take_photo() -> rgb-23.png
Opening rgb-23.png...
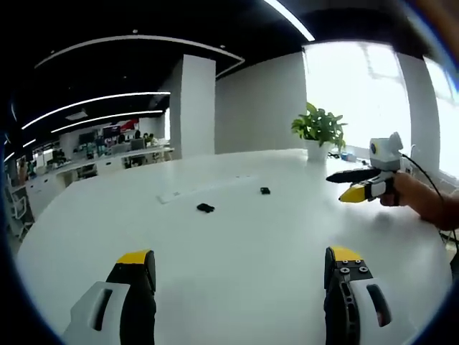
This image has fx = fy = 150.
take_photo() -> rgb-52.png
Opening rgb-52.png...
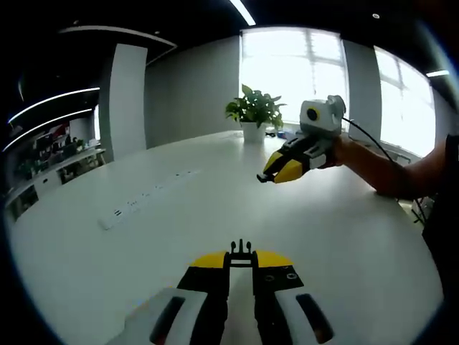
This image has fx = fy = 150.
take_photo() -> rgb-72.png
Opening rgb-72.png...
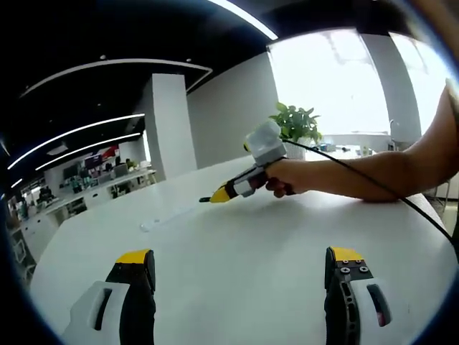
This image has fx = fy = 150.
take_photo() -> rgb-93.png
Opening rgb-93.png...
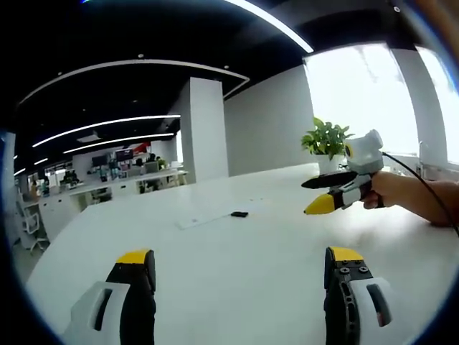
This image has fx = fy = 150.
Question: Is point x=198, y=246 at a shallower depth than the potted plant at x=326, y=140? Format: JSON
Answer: {"result": true}

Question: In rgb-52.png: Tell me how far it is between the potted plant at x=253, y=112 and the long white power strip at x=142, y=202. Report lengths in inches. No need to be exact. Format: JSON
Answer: {"result_in": 28}

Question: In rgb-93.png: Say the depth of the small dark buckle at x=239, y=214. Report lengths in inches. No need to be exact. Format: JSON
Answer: {"result_in": 14}

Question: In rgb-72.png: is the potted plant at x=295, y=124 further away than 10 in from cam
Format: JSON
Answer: {"result": true}

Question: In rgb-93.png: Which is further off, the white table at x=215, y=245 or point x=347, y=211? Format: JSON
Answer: {"result": "point x=347, y=211"}

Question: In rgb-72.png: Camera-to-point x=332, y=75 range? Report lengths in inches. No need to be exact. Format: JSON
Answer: {"result_in": 56}

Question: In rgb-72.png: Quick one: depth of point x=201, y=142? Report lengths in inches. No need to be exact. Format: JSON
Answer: {"result_in": 129}

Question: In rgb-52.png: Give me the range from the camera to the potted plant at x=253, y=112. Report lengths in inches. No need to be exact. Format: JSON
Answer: {"result_in": 30}

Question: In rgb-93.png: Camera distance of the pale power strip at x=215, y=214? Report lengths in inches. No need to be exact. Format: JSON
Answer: {"result_in": 15}

